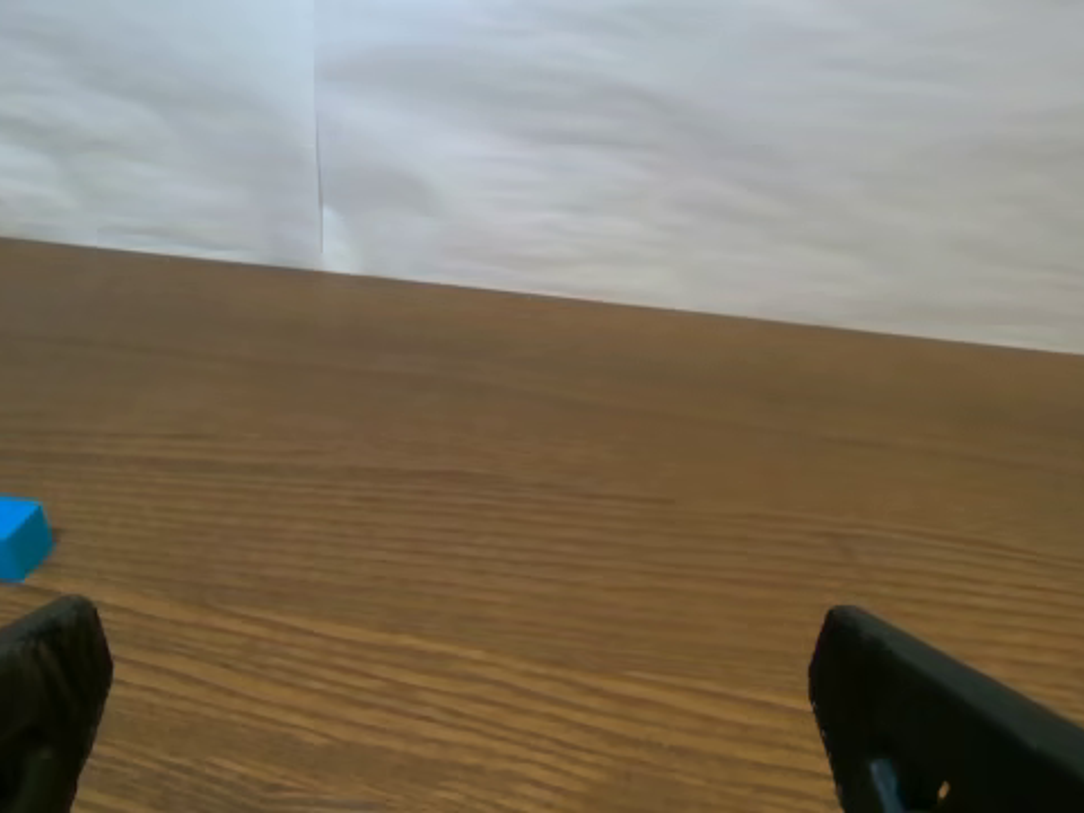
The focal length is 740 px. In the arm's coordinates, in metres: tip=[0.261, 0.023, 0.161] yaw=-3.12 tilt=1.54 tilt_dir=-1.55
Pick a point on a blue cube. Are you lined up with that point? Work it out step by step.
Blue cube: pixel (3, 534)
Going straight down, the gripper lands: below the picture
Offset right in the picture ≈ -0.197 m
Offset up in the picture ≈ 0.177 m
Picture right, in the arm's axes = (cos(yaw), sin(yaw)) = (cos(-3.12), sin(-3.12)) = (-1.000, -0.022)
Picture up, in the arm's axes = (-sin(yaw), cos(yaw)) = (0.022, -1.000)
Move = offset right * picture right + offset up * picture up = -0.197 * (-1.000, -0.022) + 0.177 * (0.022, -1.000) = (0.201, -0.173) m
Target = tip + move = (0.261, 0.023) + (0.201, -0.173) = (0.462, -0.150) m
Distance to move = sqrt(0.201^2 + (-0.173)^2) = 0.265 m
Lined up (within 0.02 m)? 0.265 >= 0.02, so no
